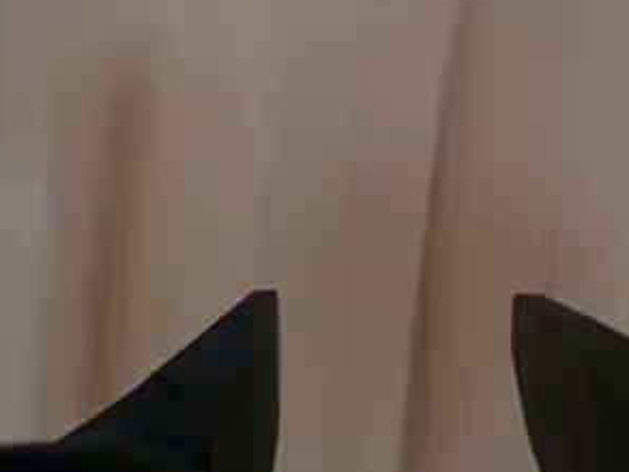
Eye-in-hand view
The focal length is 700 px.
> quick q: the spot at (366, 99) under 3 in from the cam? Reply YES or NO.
NO
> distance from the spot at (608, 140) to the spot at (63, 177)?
About 5.4 in
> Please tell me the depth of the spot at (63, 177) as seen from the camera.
About 7.1 in
